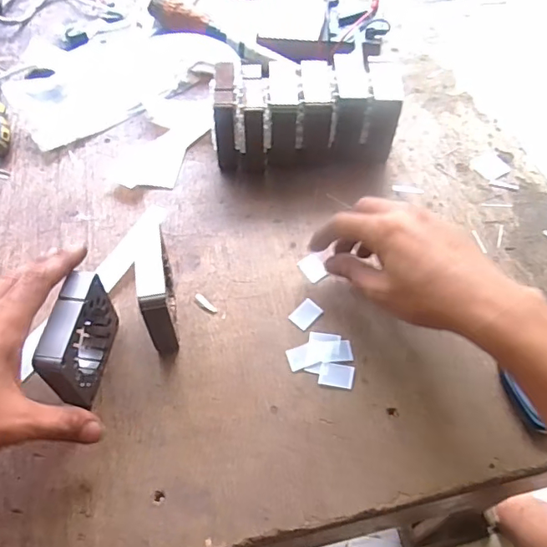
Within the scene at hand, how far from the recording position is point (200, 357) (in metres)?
0.398

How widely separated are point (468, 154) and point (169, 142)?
31.9 cm

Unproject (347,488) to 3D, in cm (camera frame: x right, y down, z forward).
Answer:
(5.1, 14.8, 34.2)

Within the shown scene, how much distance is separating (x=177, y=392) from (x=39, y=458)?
103mm

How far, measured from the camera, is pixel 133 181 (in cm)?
49.7

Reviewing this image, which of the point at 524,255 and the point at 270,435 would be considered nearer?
the point at 270,435

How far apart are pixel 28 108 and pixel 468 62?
223.7 cm

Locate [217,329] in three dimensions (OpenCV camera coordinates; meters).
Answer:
(-0.046, 0.046, 0.412)

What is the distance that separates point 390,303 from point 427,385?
85 mm

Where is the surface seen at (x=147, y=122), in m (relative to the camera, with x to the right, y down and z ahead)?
(-0.138, -0.165, 0.557)

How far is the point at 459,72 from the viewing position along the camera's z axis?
2.344 meters

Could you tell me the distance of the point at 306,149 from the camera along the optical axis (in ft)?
1.653

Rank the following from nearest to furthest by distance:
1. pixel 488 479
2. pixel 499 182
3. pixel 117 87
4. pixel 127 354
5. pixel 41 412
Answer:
1. pixel 41 412
2. pixel 488 479
3. pixel 127 354
4. pixel 499 182
5. pixel 117 87

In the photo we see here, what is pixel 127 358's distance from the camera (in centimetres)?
39.7

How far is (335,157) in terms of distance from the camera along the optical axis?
51.0 centimetres

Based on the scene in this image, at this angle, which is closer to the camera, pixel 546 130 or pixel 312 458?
pixel 312 458

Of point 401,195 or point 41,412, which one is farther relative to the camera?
point 401,195

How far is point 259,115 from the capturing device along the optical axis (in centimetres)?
46.3

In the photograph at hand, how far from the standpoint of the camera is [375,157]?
0.507 meters

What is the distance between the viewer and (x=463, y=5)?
7.515ft

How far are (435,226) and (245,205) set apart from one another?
0.659 feet

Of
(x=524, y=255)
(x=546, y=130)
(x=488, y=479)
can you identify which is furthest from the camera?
(x=546, y=130)

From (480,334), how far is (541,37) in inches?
93.00
